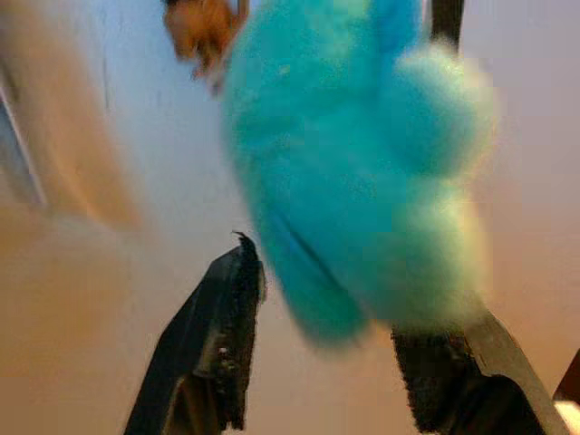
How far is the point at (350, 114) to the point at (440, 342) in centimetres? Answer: Just about 5.1 cm.
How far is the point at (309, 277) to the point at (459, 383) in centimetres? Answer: Just about 3.6 cm.
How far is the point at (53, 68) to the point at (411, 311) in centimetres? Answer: Just about 18.3 cm.
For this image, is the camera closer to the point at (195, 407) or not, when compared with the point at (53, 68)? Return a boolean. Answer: true
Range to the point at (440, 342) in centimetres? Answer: Roughly 7.3 cm from the viewpoint.
